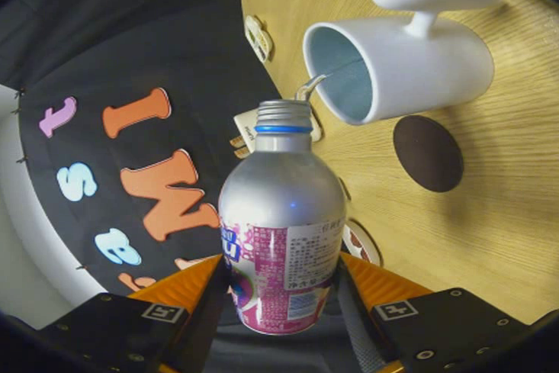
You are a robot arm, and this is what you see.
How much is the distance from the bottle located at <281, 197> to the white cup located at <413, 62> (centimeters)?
roughly 10.4 centimeters
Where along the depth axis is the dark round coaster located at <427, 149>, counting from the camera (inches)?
It's about 8.5 inches away.
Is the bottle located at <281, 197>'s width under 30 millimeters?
No.
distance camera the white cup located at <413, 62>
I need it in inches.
Approximately 4.1 inches.
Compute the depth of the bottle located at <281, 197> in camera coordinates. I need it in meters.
Close to 0.102 meters.
